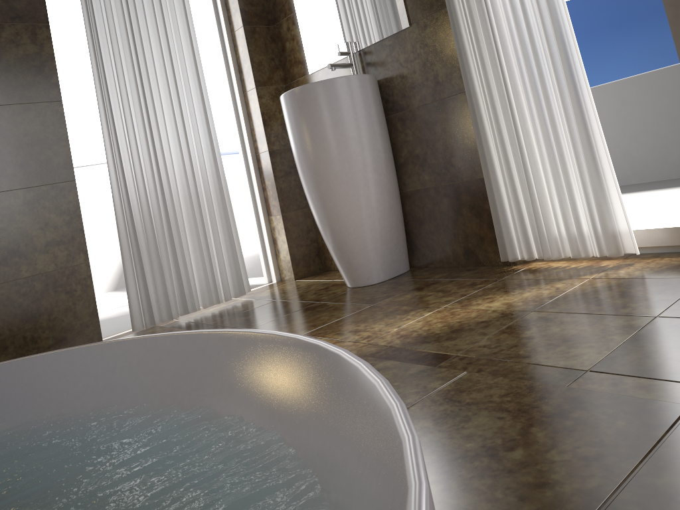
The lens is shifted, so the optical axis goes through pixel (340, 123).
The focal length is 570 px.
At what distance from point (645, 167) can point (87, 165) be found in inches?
177

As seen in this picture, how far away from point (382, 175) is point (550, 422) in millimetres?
1795

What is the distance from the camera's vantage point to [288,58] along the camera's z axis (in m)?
3.26

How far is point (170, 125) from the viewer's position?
278cm

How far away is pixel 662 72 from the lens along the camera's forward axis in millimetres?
4163

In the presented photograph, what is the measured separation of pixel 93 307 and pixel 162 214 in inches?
18.9

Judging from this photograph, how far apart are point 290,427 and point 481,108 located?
1571 millimetres

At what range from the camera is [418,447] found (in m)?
0.53

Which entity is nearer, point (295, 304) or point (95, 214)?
point (295, 304)

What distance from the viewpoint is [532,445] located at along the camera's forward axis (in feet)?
2.14

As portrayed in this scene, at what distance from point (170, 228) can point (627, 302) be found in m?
1.92

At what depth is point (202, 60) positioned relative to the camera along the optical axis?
348 cm

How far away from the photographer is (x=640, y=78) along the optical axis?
4281 millimetres

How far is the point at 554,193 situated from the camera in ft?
6.78

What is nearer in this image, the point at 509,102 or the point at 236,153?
the point at 509,102

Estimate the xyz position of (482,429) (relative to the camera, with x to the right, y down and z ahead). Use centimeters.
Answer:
(18, 38, 72)

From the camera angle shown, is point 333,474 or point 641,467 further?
point 333,474

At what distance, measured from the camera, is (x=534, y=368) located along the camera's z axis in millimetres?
1192

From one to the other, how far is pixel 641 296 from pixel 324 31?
6.39 feet

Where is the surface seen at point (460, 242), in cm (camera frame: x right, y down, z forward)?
(51, 51, 244)

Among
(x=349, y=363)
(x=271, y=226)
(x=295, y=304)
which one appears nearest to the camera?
(x=349, y=363)

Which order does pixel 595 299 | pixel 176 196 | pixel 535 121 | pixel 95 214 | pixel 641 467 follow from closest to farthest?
pixel 641 467, pixel 595 299, pixel 535 121, pixel 176 196, pixel 95 214

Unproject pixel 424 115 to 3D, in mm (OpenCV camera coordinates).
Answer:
(373, -31, 2525)
